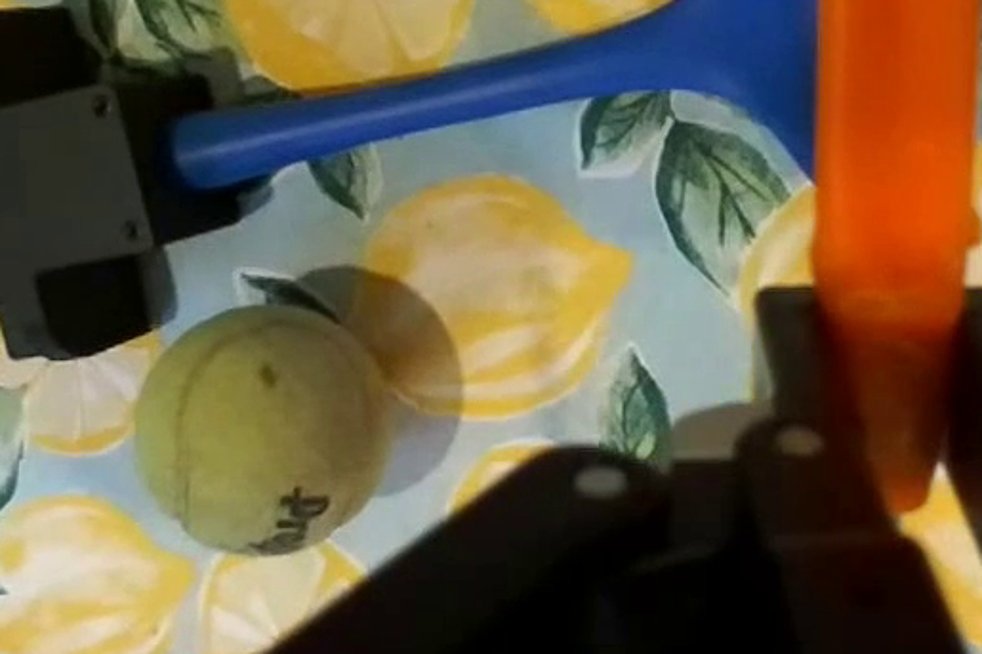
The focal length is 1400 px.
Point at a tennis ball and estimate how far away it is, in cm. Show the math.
Pixel: (260, 437)
Endpoints: (134, 444), (386, 416)
Size in pixels = √((386 − 134)² + (444 − 416)²) = 254 px
Actual size ≈ 6.3 cm
Distance = focal length × actual size ÷ size in pixels = 1400 × 6.3 ÷ 254 = 34.7 cm
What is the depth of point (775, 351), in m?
0.153
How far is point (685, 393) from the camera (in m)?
0.373
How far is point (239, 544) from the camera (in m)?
0.358
